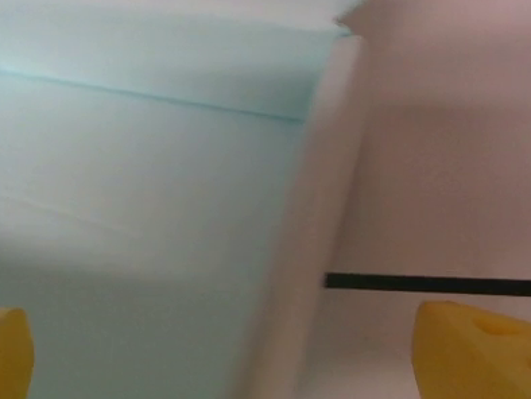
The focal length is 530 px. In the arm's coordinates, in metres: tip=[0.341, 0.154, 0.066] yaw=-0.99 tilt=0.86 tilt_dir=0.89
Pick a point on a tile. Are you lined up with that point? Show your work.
Tile: pixel (500, 155)
Spot straight below the gripper: (288, 330)
Offset right in the image ≈ 0.058 m
Offset up in the image ≈ 0.041 m
Image right, in the arm's axes = (cos(yaw), sin(yaw)) = (cos(-0.99), sin(-0.99)) = (0.549, -0.836)
Image up, in the arm's axes = (-sin(yaw), cos(yaw)) = (0.836, 0.549)
Move = offset right * image right + offset up * image up = 0.058 * (0.549, -0.836) + 0.041 * (0.836, 0.549) = (0.066, -0.026) m
Target = tip + move = (0.341, 0.154) + (0.066, -0.026) = (0.407, 0.128) m
Length of the move = sqrt(0.066^2 + (-0.026)^2) = 0.071 m
Lined up (within 0.02 m)? 0.071 >= 0.02, so no
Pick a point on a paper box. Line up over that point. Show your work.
Paper box: pixel (64, 132)
Spot straight below the gripper: (288, 330)
Offset right in the image ≈ -0.073 m
Offset up in the image ≈ 0.064 m
Image right, in the arm's axes = (cos(yaw), sin(yaw)) = (cos(-0.99), sin(-0.99)) = (0.549, -0.836)
Image up, in the arm's axes = (-sin(yaw), cos(yaw)) = (0.836, 0.549)
Move = offset right * image right + offset up * image up = -0.073 * (0.549, -0.836) + 0.064 * (0.836, 0.549) = (0.013, 0.096) m
Target = tip + move = (0.341, 0.154) + (0.013, 0.096) = (0.354, 0.250) m
Length of the move = sqrt(0.013^2 + 0.096^2) = 0.097 m
Lined up before moving (within 0.02 m)? 0.097 >= 0.02, so no
